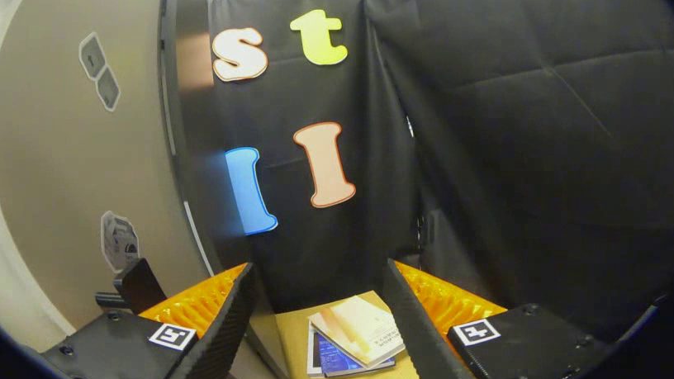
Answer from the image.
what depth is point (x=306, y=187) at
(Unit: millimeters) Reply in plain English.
The scene depth at point (x=306, y=187) is 802 mm.
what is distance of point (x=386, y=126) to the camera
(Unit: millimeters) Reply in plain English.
The estimated depth of point (x=386, y=126) from the camera is 887 mm.
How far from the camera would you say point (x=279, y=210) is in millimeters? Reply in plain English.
The image puts point (x=279, y=210) at a depth of 774 mm.
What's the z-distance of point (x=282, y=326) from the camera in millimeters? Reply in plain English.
In camera coordinates, point (x=282, y=326) has a depth of 716 mm.
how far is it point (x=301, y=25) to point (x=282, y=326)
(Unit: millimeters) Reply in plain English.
The distance separating point (x=301, y=25) and point (x=282, y=326) is roughly 1154 mm.
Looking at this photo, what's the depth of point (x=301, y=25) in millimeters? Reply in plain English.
The depth of point (x=301, y=25) is 760 mm.
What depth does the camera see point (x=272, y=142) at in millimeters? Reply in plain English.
Relative to the camera, point (x=272, y=142) sits at a depth of 749 mm.
